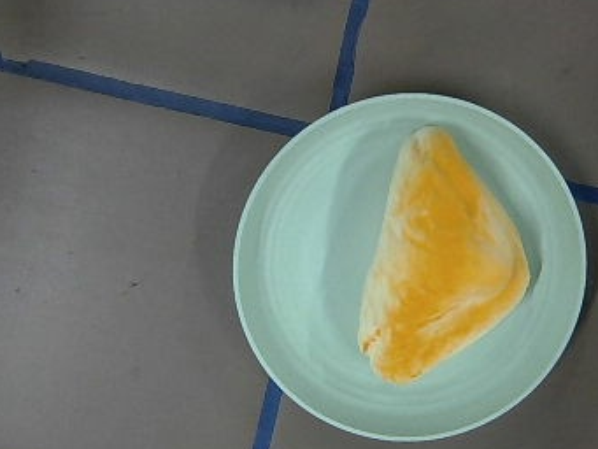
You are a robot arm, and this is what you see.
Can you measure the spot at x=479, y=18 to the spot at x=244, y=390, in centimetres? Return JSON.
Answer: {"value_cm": 25.9}
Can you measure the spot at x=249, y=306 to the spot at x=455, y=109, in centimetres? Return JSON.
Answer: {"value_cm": 16.0}
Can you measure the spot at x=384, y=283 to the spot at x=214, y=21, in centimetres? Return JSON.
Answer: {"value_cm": 17.5}
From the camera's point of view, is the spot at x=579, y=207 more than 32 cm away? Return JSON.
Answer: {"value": true}
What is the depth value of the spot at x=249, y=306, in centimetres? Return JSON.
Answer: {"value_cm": 46.4}
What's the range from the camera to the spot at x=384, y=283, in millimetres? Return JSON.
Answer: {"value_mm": 440}
